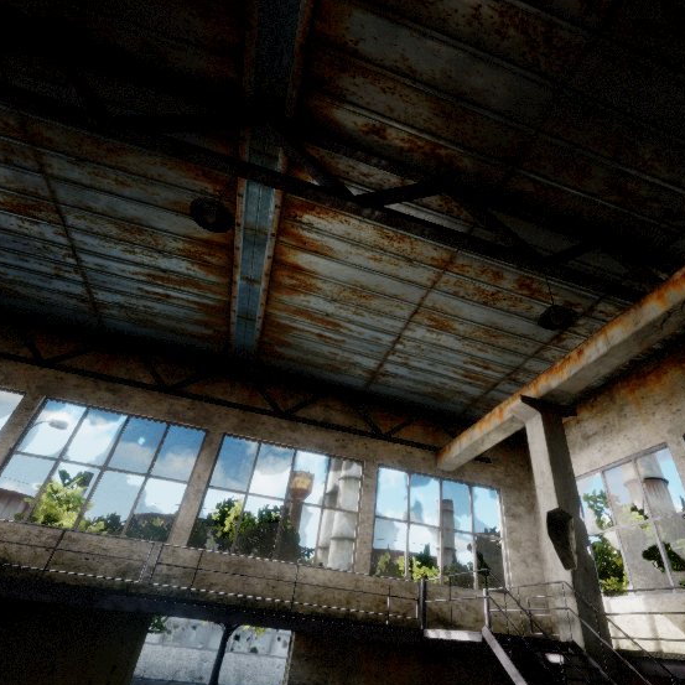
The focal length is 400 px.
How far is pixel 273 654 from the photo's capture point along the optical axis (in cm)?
2704

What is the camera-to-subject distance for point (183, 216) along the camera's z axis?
7449 millimetres

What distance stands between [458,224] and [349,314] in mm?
3278

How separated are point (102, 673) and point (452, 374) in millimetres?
9355

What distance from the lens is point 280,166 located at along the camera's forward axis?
6.38 meters

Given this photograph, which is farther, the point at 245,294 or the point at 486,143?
the point at 245,294

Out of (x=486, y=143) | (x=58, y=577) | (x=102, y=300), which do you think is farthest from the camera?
(x=102, y=300)

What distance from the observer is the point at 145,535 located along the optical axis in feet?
71.1

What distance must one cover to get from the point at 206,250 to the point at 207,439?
4659 mm

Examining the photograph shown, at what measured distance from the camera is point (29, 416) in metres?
9.33

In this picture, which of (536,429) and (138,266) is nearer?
(536,429)

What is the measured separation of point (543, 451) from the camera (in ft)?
22.9

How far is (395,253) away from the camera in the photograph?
742cm

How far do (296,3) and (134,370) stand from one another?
8.90 meters

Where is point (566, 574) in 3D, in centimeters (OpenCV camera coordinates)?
(338, 349, 585)

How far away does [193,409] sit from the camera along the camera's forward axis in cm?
1031

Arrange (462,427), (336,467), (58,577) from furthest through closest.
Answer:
(336,467) → (462,427) → (58,577)

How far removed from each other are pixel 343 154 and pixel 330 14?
1.65 m

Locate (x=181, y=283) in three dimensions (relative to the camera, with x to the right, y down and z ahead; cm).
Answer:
(-354, -132, 897)

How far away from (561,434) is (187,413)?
27.9 ft

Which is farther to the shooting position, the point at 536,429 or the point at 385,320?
the point at 385,320

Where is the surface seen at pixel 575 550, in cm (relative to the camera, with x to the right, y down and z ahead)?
(363, 324, 603)

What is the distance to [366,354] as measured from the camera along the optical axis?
33.6ft
